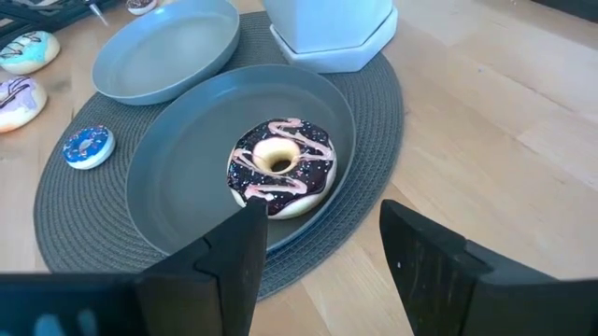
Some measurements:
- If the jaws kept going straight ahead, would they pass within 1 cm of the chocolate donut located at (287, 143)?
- no
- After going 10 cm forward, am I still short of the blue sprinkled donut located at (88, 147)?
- yes
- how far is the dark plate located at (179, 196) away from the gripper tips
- 18.7 cm
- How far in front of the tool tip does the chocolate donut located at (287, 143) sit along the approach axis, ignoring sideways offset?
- 12.7 cm
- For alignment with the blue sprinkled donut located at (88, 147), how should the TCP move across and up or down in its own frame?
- left by 22.2 cm / down by 3.0 cm
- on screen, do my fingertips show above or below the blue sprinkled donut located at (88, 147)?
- below
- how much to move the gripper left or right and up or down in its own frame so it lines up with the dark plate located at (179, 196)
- left by 11.3 cm / down by 5.8 cm
